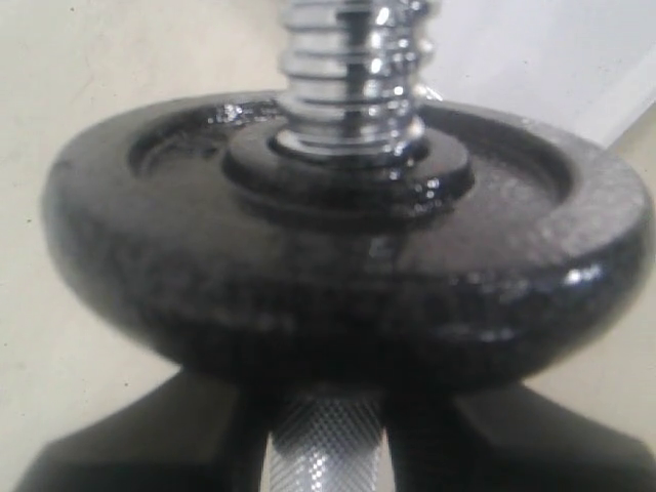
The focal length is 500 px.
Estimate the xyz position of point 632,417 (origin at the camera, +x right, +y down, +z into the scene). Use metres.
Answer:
(0.139, 0.088, 0.231)

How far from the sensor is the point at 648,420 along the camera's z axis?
9.03 inches

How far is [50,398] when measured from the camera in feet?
0.88

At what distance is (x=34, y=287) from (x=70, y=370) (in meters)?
0.05

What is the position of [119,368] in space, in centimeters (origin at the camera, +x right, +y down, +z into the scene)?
(-10.9, 7.7, 26.9)

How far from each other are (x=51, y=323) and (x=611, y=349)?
11.24 inches

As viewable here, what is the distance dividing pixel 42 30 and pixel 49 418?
20.4 centimetres

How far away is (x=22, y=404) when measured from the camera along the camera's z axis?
269mm

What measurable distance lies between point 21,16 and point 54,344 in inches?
6.89

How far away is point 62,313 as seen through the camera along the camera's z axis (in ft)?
0.91

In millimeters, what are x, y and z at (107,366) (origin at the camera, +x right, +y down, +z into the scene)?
(-116, 76, 270)

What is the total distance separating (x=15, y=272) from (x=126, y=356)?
0.08 m

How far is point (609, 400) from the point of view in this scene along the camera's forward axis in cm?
23.4

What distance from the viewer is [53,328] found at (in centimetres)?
27.7

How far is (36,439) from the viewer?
0.863 ft

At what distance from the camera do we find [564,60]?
24.3 cm

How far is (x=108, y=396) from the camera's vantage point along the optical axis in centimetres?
26.6

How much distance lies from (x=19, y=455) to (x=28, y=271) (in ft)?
0.31
